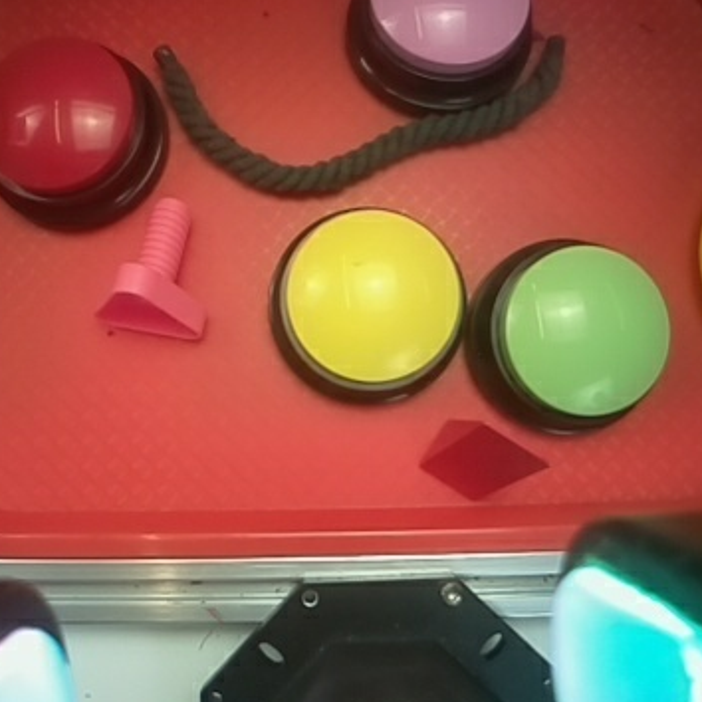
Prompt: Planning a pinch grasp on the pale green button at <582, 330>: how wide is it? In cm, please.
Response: 7.1 centimetres

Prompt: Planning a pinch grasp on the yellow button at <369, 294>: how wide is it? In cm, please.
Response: 7.7 centimetres

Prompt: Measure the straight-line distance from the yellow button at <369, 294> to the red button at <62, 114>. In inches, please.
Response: 6.0 inches

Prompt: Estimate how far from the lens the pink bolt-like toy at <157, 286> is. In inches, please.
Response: 10.6 inches

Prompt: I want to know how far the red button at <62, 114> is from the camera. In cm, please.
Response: 27.3 centimetres

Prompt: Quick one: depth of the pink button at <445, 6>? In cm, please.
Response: 27.3 centimetres

